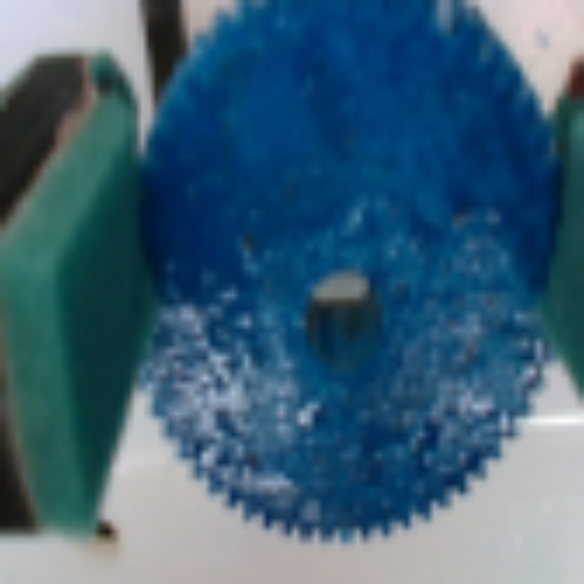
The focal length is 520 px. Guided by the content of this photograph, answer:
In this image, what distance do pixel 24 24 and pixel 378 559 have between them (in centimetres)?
42.2

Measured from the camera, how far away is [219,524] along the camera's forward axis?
0.330 m

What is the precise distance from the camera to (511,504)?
0.324m

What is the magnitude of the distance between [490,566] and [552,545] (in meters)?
0.048

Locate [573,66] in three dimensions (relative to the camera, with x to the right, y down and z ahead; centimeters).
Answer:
(15.8, -13.0, 26.0)

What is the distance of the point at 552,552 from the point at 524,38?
0.347 meters

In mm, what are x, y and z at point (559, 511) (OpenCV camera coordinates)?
(187, 153, 327)

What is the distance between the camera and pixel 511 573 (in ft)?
1.103

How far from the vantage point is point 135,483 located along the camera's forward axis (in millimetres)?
326

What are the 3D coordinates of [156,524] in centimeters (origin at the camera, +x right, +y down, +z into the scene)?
(-9.4, 15.8, 33.0)

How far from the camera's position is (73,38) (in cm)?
28.4

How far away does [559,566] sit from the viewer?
334 mm

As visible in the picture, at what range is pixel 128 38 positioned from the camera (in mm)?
283

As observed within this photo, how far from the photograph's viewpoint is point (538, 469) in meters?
0.319

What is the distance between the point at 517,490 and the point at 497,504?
0.017m

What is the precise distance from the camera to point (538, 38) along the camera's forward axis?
264 mm
